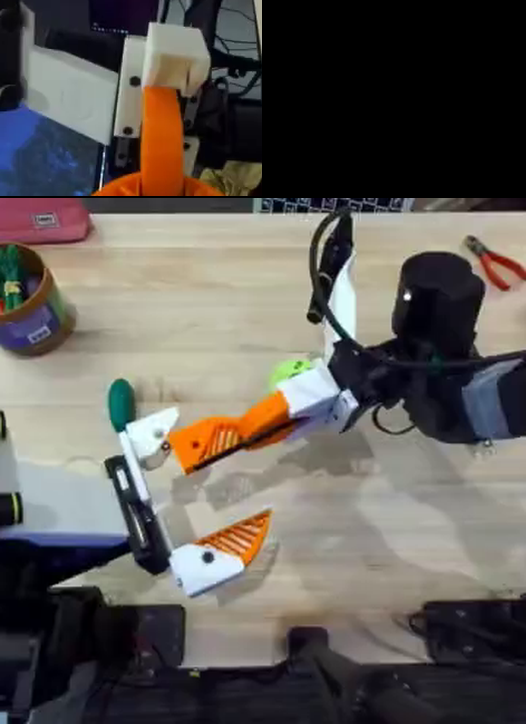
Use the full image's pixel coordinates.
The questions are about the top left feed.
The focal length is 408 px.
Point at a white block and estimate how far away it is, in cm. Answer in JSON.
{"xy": [174, 53], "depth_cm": 21.8}
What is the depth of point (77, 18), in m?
3.22
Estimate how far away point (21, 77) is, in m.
0.34
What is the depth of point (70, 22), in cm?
319.1
